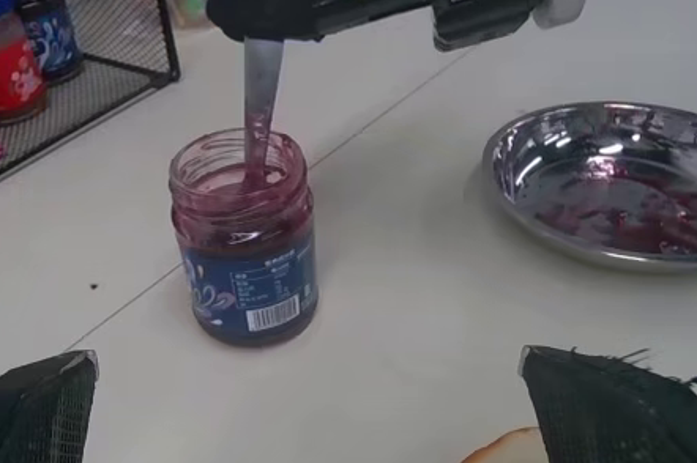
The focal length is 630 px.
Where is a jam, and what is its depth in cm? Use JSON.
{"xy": [246, 241], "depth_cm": 23.4}
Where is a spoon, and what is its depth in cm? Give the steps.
Location: (260, 109)
Opposite edges: (264, 40), (264, 156)
Size in pixels = 156 - 40 = 116 px
Real size ≈ 4.2 cm
Distance = focal length · real size / size in pixels = 630 · 4.2 / 116 = 22.8 cm
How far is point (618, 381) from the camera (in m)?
0.076
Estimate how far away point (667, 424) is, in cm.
6.7
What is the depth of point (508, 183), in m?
0.320
